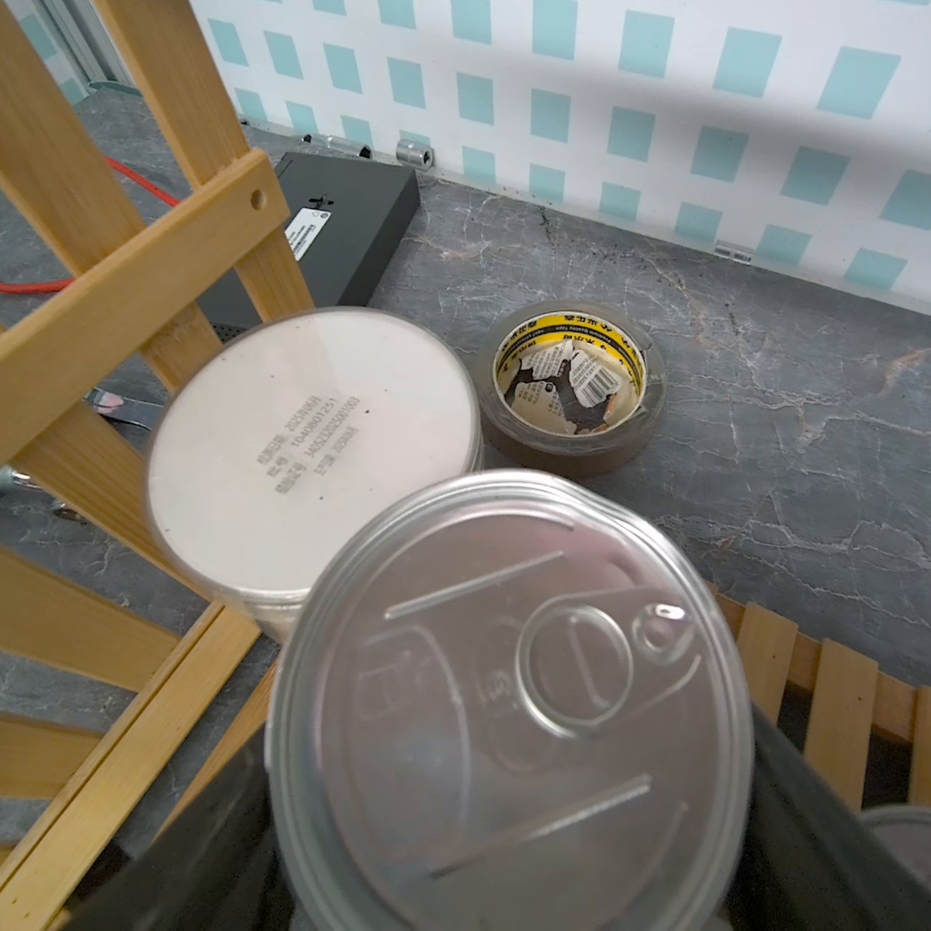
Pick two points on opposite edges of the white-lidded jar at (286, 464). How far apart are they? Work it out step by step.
Real span ≈ 8.6 cm
Edges: (177, 565), (431, 332)
Span in the image = sqrt((431 - 177)^2 + (565 - 332)^2) = 345 px
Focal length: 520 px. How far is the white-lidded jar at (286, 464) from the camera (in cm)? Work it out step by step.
Distance from the camera = focal length * real span / span in the image = 520 * 8.6 / 345 = 13.0 cm
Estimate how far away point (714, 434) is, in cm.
28.1
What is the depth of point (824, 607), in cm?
23.1
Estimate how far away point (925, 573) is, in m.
0.239
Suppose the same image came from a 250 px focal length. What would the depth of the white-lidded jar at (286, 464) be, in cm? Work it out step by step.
Distance from the camera = focal length * real span / span in the image = 250 * 8.6 / 345 = 6.2 cm
